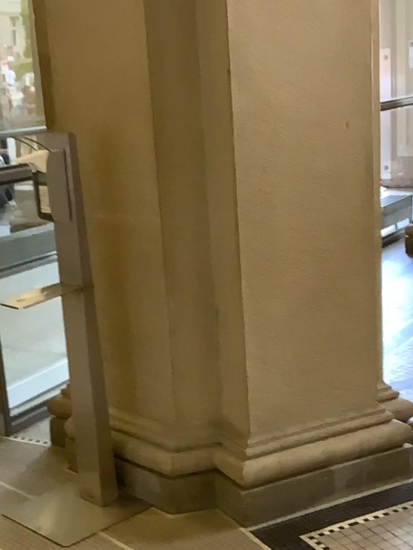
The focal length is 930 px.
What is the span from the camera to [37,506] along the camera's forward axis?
336 centimetres

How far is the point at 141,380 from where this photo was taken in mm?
3342

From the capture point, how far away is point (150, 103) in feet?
10.1

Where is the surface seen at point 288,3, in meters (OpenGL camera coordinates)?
(0.26, 0.85, -2.95)

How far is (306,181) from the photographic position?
311 cm

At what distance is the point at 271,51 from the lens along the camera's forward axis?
2932mm

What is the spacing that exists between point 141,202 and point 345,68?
0.81 meters

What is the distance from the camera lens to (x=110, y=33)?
310cm

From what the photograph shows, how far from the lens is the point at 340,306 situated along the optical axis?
10.9 ft

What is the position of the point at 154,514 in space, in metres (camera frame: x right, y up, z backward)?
(-0.18, -0.85, -3.23)

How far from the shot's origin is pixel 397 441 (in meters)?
3.40

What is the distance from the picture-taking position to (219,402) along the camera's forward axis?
3204 millimetres

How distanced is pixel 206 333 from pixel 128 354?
0.37 m

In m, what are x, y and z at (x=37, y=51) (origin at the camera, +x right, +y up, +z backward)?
(-0.62, 0.82, -3.42)
